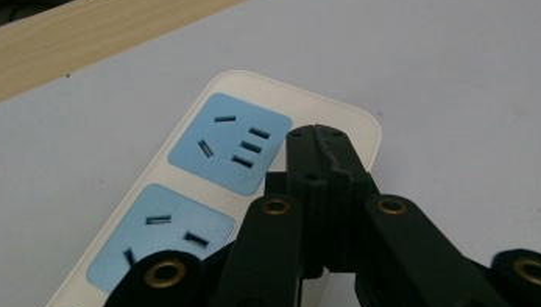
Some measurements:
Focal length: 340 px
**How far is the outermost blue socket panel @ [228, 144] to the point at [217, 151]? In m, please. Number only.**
0.005

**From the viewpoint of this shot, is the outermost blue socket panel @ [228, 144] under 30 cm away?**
Yes

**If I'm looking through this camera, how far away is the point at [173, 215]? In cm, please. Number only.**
10.7

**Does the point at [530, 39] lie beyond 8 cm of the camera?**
Yes

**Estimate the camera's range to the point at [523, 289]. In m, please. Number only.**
0.053

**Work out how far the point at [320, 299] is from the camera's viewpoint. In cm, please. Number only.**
11.5

